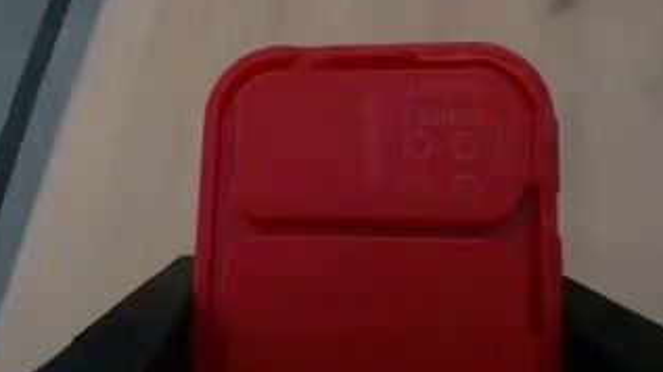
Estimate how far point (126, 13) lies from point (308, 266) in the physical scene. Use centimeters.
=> 23.6 centimetres
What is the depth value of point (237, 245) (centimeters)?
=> 8.2 centimetres
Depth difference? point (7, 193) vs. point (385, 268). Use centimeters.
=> 140.0 centimetres
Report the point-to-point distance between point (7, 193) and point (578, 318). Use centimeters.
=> 158.7 centimetres
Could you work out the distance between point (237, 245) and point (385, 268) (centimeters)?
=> 1.8 centimetres
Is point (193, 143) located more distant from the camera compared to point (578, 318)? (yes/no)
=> yes
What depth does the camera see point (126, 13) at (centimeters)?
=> 28.5 centimetres
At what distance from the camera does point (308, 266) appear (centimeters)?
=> 8.1 centimetres
